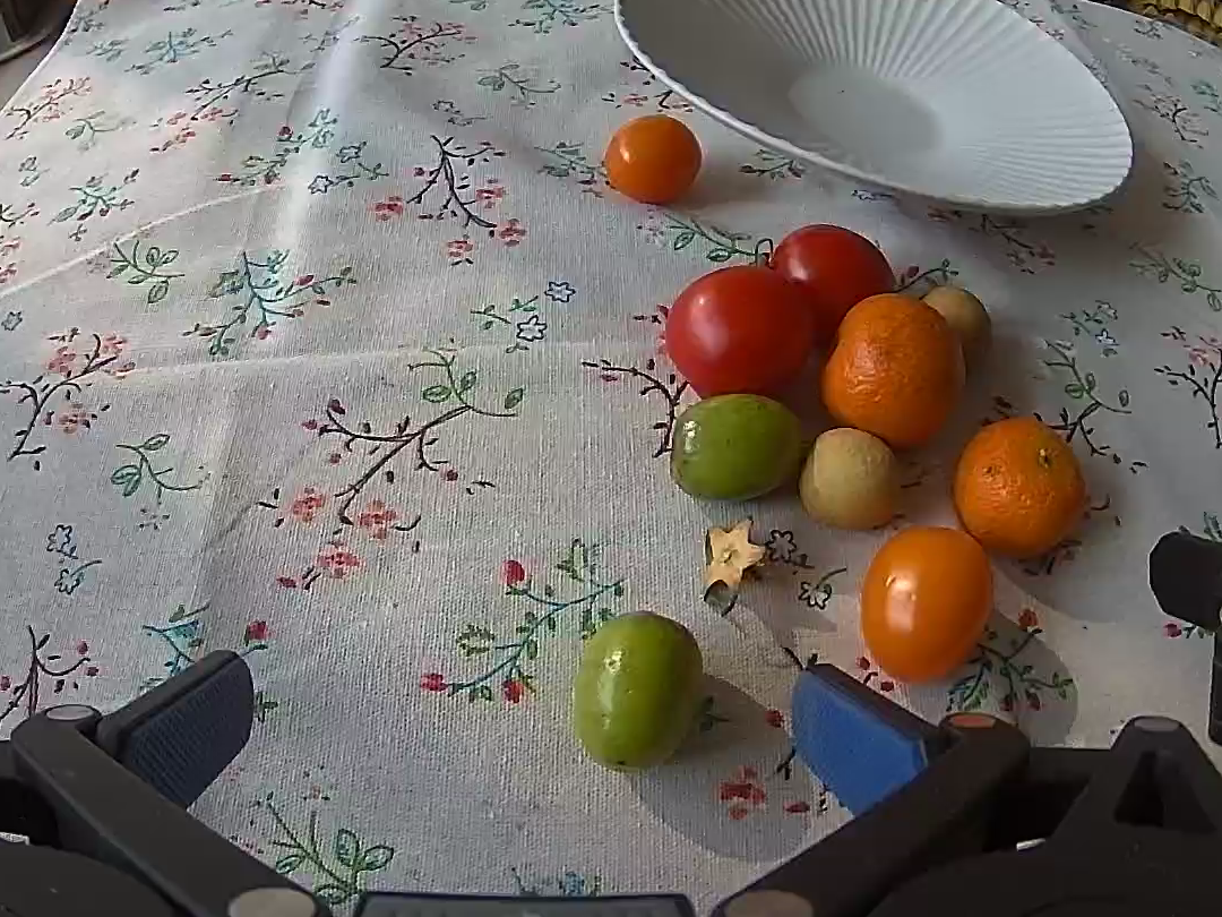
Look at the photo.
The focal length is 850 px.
1. With x increasing rightward in the image, would sorting the list [the tangerine at pixel (889,371), the lime] by ascending x leave it unchanged?
no
2. If something were placed exactly halfway between the tangerine at pixel (889,371) and the lime, would it appear to the left of the tangerine at pixel (889,371)?
yes
3. In photo terms, if a rope tied to the longan is pulled rightwards, does the longan move away from the centre or toward the centre?
away from the centre
